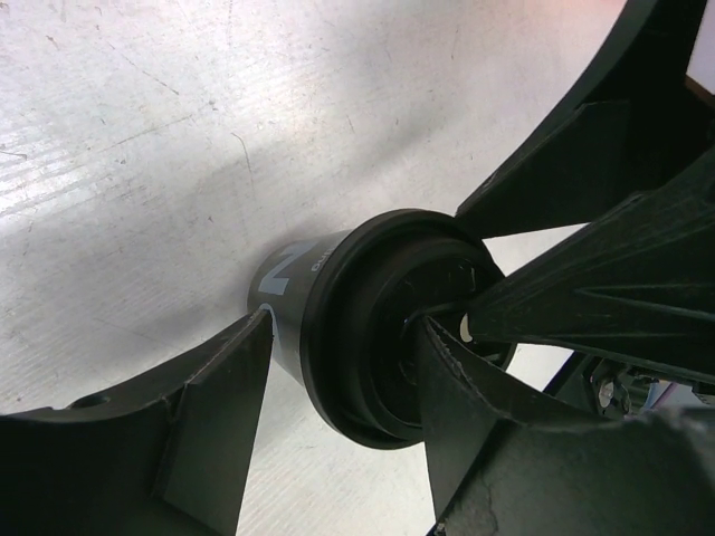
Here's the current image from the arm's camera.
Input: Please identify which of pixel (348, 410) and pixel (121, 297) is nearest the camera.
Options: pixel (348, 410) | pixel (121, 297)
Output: pixel (348, 410)
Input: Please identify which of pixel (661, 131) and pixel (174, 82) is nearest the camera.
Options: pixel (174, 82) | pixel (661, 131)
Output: pixel (661, 131)
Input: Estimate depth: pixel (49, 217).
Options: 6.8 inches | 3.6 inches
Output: 6.8 inches
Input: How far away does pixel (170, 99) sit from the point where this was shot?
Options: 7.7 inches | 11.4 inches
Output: 7.7 inches
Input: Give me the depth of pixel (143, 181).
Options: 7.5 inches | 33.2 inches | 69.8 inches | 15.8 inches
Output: 7.5 inches
